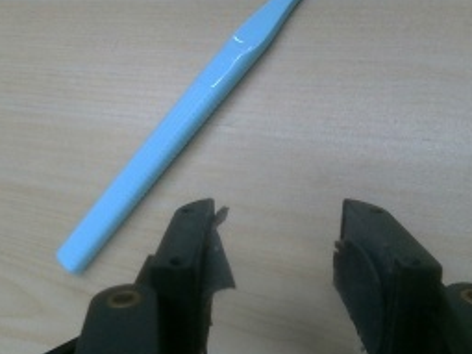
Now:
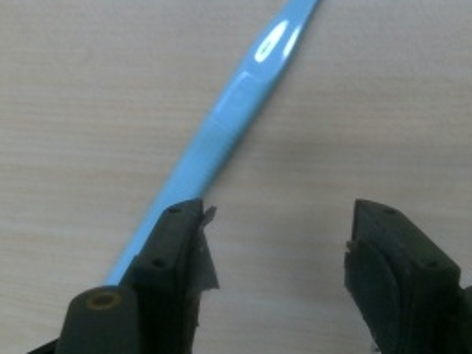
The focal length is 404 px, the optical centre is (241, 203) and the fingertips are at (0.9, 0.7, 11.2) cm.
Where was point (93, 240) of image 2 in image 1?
[77, 195]
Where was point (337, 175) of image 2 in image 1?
[309, 145]
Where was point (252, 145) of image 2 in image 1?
[228, 114]
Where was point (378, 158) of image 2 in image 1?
[349, 131]
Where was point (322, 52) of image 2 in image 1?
[300, 40]
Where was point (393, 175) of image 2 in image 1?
[363, 147]
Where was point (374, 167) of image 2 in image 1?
[345, 139]
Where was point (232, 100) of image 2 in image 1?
[214, 71]
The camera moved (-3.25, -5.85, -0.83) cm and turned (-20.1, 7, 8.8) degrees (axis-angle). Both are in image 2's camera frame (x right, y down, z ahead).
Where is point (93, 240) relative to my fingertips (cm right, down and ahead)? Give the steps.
Same point in image 1: (77, 195)
Lens distortion: small
With the camera's turn undone = (77, 195) rotated by (20.1, -7, -8.8) degrees = (-8, 75)
Parallax in y = 75 − 240 = -165 px
Pixels from centre = 75 − 203 = -128 px
Depth = (focal length × move down − pixels from centre × move ahead) ÷ parallax = (404 × (-5.85) − (-128) × (-0.83)) ÷ (-165) = (-2363.4 − 106.24) ÷ (-165) = -2469.64 ÷ (-165) = 15.0 cm
Right of the camera = (x − centre x) × depth ÷ focal length = (93 − 241) × 15.0 ÷ 404 = -5.5 cm
Down from the camera = (y − centre y) × depth ÷ focal length = (240 − 203) × 15.0 ÷ 404 = 1.4 cm
Offset = (right, down, depth) − fingertips = (-5.5, 1.4, 15.0) − (0.9, 0.7, 11.2) = (-6.4, 0.7, 3.8) cm
Would the fingertips close on that exact spot? no
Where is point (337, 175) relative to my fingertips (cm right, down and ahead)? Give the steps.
Same point in image 1: (309, 145)
Lens distortion: small
With the camera's turn undone = (309, 145) rotated by (20.1, -7, -8.8) degrees = (242, -19)
Parallax in y = -19 − 175 = -194 px
Pixels from centre = -19 − 203 = -222 px
Depth = (focal length × move down − pixels from centre × move ahead) ÷ parallax = (404 × (-5.85) − (-222) × (-0.83)) ÷ (-194) = (-2363.4 − 184.26) ÷ (-194) = -2547.66 ÷ (-194) = 13.1 cm
Right of the camera = (x − centre x) × depth ÷ focal length = (337 − 241) × 13.1 ÷ 404 = 3.1 cm
Down from the camera = (y − centre y) × depth ÷ focal length = (175 − 203) × 13.1 ÷ 404 = -0.9 cm
Offset = (right, down, depth) − fingertips = (3.1, -0.9, 13.1) − (0.9, 0.7, 11.2) = (2.2, -1.6, 1.9) cm
Would the fingertips close on that exact spot? no
